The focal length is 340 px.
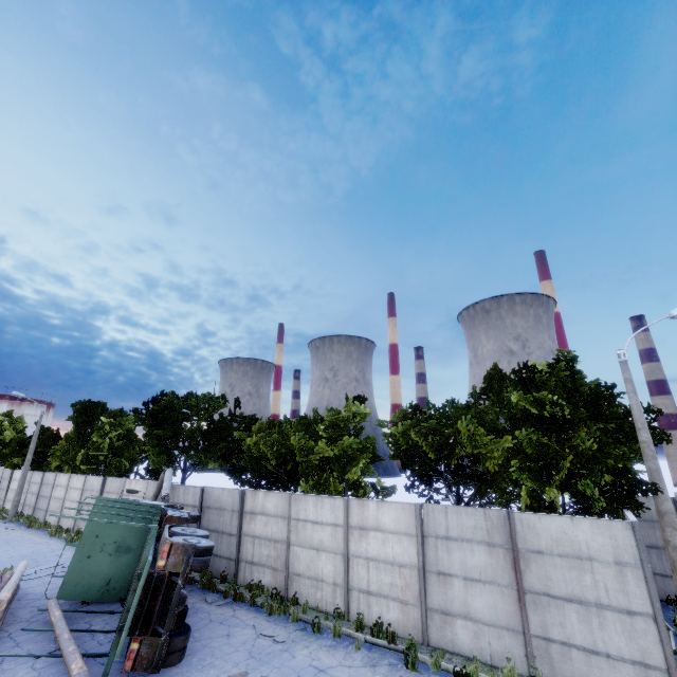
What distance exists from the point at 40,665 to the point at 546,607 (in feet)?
42.8

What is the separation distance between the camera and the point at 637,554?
7.93m

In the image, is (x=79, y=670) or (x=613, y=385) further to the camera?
(x=613, y=385)

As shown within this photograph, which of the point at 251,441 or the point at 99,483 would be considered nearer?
the point at 251,441

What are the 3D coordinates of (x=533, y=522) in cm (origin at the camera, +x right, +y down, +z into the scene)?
(531, 499, 921)

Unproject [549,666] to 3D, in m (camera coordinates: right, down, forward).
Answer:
(5.14, 8.01, 8.25)

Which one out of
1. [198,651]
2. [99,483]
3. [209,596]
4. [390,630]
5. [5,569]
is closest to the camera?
[198,651]

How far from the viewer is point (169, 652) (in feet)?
28.3

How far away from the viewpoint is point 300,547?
13047mm

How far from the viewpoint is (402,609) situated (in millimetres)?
10453

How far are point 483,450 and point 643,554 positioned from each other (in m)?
4.77

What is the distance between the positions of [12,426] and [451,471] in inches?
2450

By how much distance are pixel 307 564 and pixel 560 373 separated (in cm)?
1303

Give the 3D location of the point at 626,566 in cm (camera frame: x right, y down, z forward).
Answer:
(680, 537, 798)

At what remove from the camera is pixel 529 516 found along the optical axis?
30.5ft

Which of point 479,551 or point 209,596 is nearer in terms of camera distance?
point 479,551

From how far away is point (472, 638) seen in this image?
366 inches

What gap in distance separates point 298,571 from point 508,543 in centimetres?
772

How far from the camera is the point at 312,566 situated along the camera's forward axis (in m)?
12.6

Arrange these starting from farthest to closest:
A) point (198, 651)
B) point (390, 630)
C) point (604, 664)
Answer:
point (390, 630) → point (198, 651) → point (604, 664)

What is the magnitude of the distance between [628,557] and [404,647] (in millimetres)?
6265

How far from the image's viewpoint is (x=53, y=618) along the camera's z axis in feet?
33.9

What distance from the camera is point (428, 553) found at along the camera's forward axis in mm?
10609
